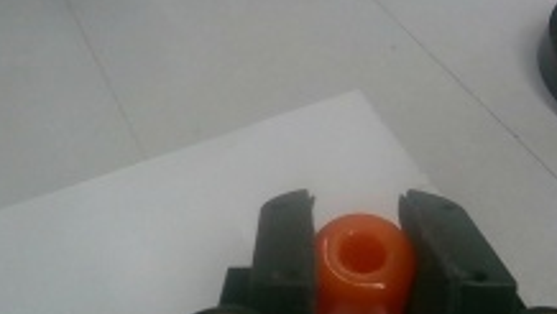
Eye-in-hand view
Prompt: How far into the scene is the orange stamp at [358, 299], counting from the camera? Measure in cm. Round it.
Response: About 8 cm

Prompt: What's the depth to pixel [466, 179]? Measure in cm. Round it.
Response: About 14 cm

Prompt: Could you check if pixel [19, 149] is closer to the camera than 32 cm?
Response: Yes

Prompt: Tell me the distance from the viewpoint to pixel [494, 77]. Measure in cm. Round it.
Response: About 17 cm

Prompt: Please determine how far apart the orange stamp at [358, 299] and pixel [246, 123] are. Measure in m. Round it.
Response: About 0.09 m

